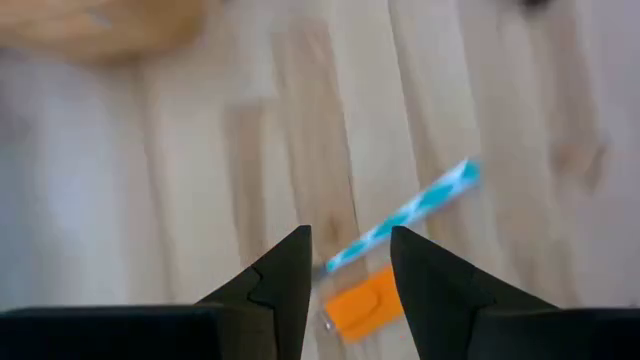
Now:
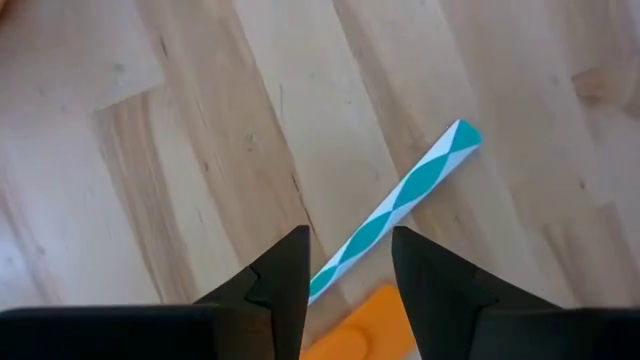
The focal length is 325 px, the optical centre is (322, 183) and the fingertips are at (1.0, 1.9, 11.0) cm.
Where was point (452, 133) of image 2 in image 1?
[461, 167]
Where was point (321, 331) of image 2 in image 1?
[347, 286]
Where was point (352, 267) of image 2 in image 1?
[376, 245]
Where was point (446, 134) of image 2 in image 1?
[457, 167]
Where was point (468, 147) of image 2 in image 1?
[470, 177]
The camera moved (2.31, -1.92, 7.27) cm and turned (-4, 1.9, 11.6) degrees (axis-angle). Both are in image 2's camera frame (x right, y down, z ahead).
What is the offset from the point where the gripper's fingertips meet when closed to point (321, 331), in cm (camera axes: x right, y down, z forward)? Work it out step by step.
In image 1: (347, 286)
Lens distortion: small
With the camera's turn undone = (347, 286) rotated by (4, -1.9, -11.6) degrees = (353, 256)
Shift in y = 256 - 331 = -75 px
Pixels from centre = 256 - 183 = 73 px
Depth = (focal length * move down - pixels from centre * move ahead) / shift = (325 * (-1.92) - 73 * 7.27) / (-75) = (-624 - 530.71) / (-75) = -1154.71 / (-75) = 15.4 cm
Right of the camera = (x - centre x) * depth / focal length = (321 - 322) * 15.4 / 325 = 0.0 cm
Down from the camera = (y - centre y) * depth / focal length = (331 - 183) * 15.4 / 325 = 7.0 cm
Offset = (right, down, depth) - fingertips = (0.0, 7.0, 15.4) - (1.0, 1.9, 11.0) = (-1.0, 5.1, 4.4) cm
Between the fingers? no
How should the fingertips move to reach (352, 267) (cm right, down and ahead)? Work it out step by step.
In image 1: (376, 245)
Lens distortion: small
With the camera's turn undone = (376, 245) rotated by (4, -1.9, -11.6) degrees = (373, 211)
Shift in y = 211 - 267 = -56 px
Pixels from centre = 211 - 183 = 28 px
Depth = (focal length * move down - pixels from centre * move ahead) / shift = (325 * (-1.92) - 28 * 7.27) / (-56) = (-624 - 203.56) / (-56) = -827.56 / (-56) = 14.8 cm
Right of the camera = (x - centre x) * depth / focal length = (352 - 322) * 14.8 / 325 = 1.4 cm
Down from the camera = (y - centre y) * depth / focal length = (267 - 183) * 14.8 / 325 = 3.8 cm
Offset = (right, down, depth) - fingertips = (1.4, 3.8, 14.8) - (1.0, 1.9, 11.0) = (0.4, 1.9, 3.8) cm
Between the fingers? no
